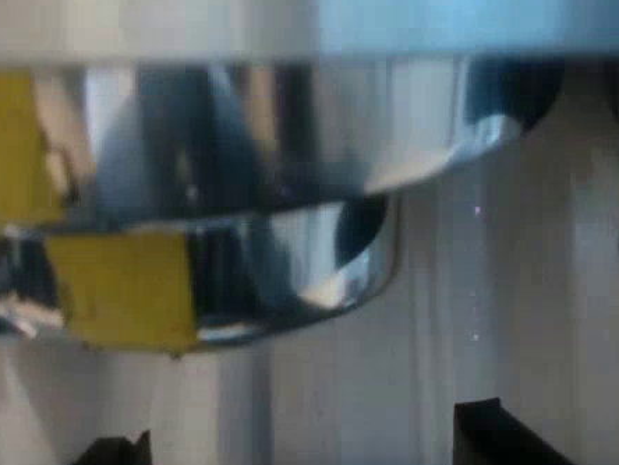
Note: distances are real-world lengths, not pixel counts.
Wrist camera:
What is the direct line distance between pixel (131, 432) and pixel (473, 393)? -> roughly 7.7 centimetres
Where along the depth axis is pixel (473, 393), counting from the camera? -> roughly 18.5 centimetres
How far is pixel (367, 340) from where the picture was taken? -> roughly 17.8 centimetres
